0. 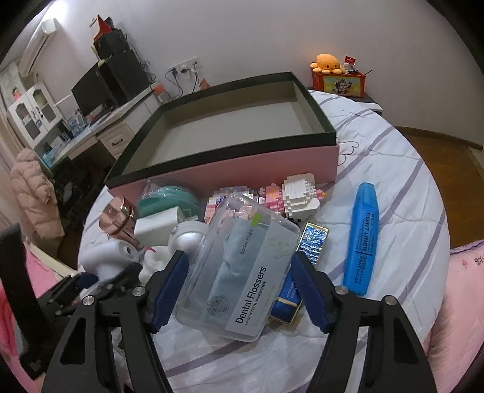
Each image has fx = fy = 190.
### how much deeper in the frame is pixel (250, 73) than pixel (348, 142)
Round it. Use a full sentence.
The difference in camera distance, pixel (250, 73) minus pixel (348, 142), is 84 cm.

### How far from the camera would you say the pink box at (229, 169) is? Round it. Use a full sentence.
The camera is separated from the pink box at (229, 169) by 17 cm.

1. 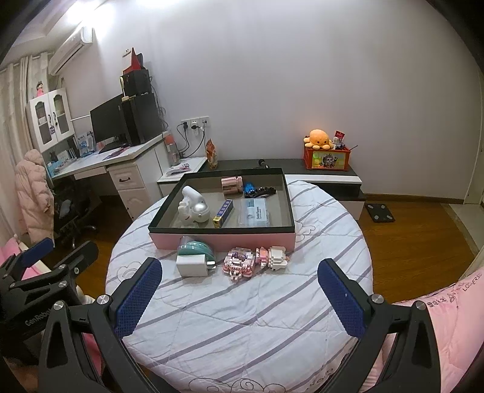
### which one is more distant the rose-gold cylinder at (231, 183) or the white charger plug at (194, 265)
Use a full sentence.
Of the two, the rose-gold cylinder at (231, 183) and the white charger plug at (194, 265), the farther is the rose-gold cylinder.

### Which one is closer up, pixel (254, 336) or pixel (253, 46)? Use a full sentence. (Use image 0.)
In the depth comparison of pixel (254, 336) and pixel (253, 46), the closer one is pixel (254, 336).

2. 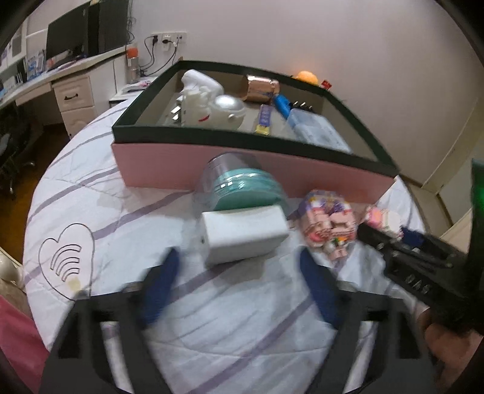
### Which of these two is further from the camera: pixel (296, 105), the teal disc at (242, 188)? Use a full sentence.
Between pixel (296, 105) and the teal disc at (242, 188), the more distant from the lens is pixel (296, 105).

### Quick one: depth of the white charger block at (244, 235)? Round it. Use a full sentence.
From the viewpoint of this photo, the white charger block at (244, 235) is 10 cm away.

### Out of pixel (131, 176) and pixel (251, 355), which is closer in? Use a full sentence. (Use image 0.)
Comparing how far pixel (131, 176) and pixel (251, 355) are from the camera, the nearer is pixel (251, 355).

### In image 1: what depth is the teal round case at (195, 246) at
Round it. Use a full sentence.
The teal round case at (195, 246) lies at roughly 31 cm from the camera.

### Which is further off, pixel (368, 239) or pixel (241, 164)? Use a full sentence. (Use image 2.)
Between pixel (241, 164) and pixel (368, 239), the one that lies farther from the camera is pixel (368, 239).

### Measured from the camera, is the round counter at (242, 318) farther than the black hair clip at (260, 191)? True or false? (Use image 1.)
False.

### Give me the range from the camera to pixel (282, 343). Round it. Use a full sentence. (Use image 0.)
The depth of pixel (282, 343) is 10 cm.

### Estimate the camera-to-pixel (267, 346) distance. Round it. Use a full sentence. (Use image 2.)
Seen from the camera, pixel (267, 346) lies at a depth of 9 cm.

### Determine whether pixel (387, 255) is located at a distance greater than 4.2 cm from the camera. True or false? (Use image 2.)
True.

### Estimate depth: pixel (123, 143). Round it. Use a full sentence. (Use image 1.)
The camera is separated from pixel (123, 143) by 131 cm.

